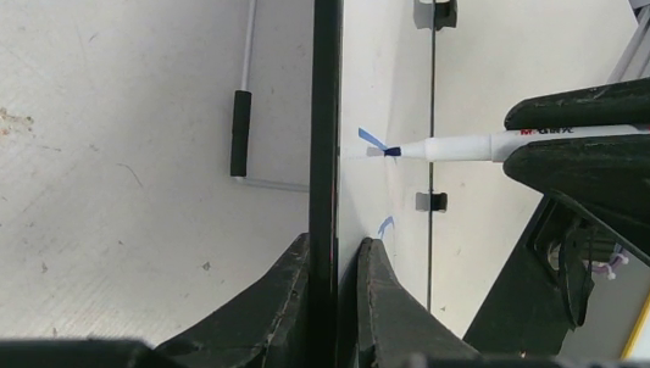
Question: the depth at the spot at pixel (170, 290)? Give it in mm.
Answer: 308

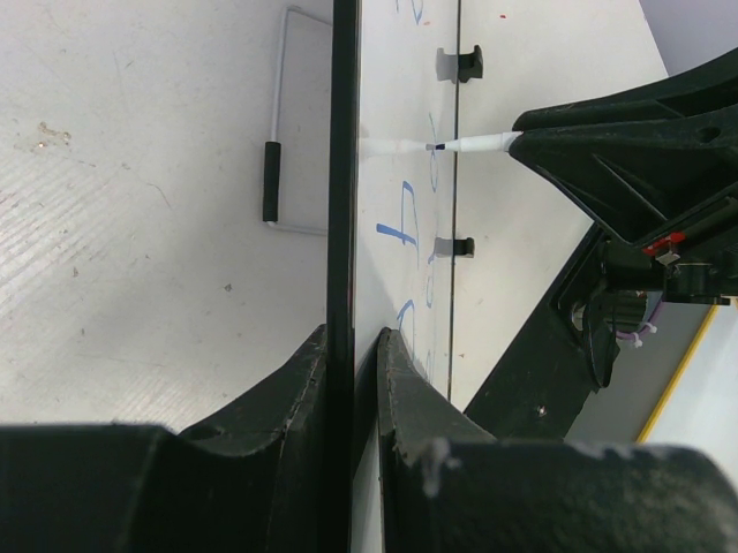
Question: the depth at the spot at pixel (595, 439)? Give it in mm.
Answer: 541

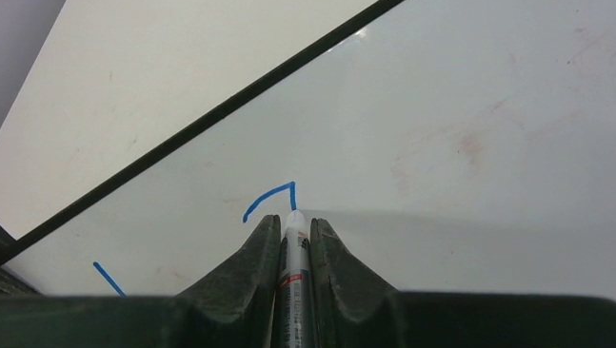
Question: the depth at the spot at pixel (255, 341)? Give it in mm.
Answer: 63

